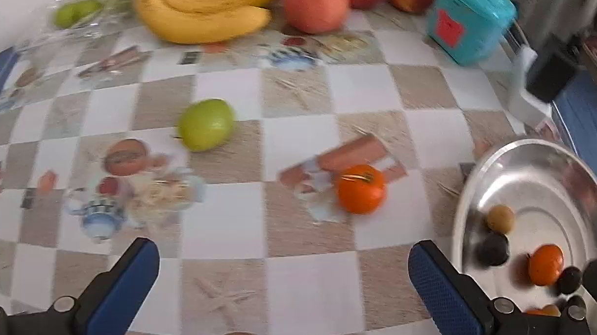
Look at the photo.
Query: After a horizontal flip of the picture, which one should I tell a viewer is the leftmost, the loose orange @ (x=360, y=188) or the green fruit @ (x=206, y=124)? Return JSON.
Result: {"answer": "the loose orange"}
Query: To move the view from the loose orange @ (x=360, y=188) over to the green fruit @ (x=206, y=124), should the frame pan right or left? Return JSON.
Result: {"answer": "left"}
